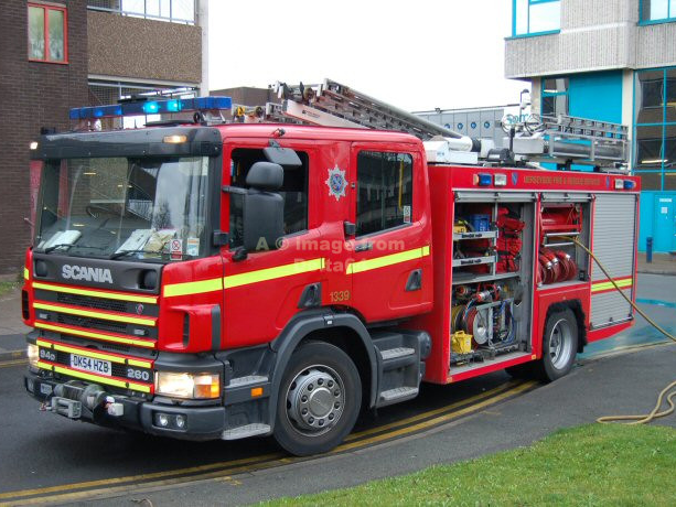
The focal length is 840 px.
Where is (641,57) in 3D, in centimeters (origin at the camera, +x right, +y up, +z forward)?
(1146, 740, 3193)

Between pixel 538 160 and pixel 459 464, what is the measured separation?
5.32m

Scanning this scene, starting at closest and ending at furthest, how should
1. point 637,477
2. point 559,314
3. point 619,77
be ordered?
point 637,477 → point 559,314 → point 619,77

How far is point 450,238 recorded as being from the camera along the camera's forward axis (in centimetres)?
822

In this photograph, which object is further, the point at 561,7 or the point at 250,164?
the point at 561,7

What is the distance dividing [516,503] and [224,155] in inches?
125

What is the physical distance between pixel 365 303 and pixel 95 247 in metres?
2.33

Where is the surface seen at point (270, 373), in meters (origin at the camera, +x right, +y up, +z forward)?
(-0.53, -0.94, 6.59)

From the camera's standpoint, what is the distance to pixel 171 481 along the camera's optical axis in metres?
6.59

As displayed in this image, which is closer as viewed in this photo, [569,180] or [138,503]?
[138,503]

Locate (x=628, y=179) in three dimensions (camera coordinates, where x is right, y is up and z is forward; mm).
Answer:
(3928, 1008, 11440)

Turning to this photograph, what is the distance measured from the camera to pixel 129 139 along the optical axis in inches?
257

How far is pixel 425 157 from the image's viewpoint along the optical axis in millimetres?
8086

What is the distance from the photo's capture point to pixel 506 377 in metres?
10.7

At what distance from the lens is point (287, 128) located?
682cm

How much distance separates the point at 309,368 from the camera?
6.99 metres

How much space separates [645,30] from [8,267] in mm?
24474

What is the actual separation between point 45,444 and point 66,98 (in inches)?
567

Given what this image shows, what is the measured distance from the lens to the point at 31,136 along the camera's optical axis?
19.7 meters

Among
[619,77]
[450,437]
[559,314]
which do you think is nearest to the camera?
[450,437]

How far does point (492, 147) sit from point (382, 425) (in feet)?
11.8

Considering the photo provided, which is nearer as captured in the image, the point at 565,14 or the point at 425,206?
the point at 425,206

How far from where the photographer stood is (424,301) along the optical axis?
8.02 metres
